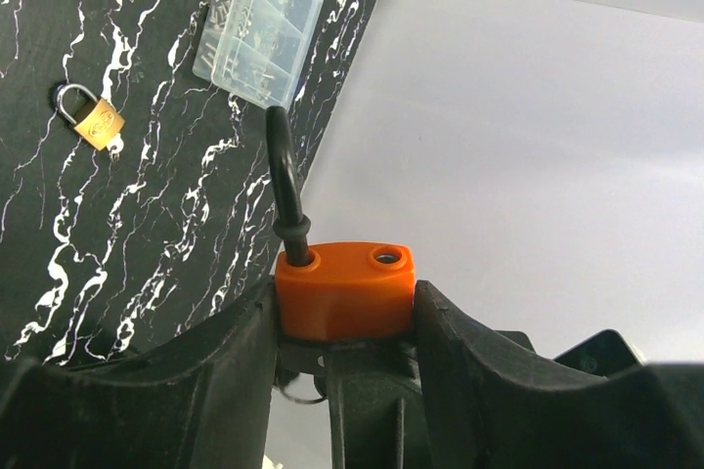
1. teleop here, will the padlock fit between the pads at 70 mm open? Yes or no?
Yes.
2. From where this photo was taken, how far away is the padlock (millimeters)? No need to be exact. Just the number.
358
